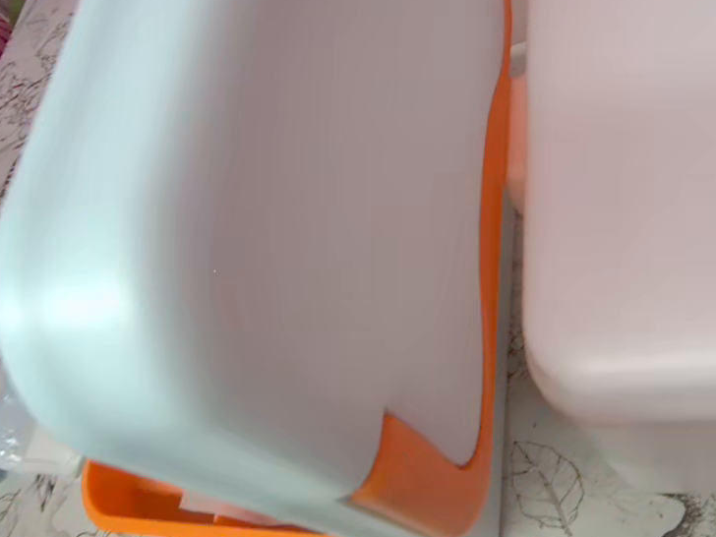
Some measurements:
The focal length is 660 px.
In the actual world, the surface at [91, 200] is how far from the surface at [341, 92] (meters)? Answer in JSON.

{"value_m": 0.060}

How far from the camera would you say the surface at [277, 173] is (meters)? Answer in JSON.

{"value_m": 0.115}

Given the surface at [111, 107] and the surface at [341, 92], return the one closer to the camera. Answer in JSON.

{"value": "surface at [111, 107]"}

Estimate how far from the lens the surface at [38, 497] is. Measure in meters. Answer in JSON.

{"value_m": 0.503}

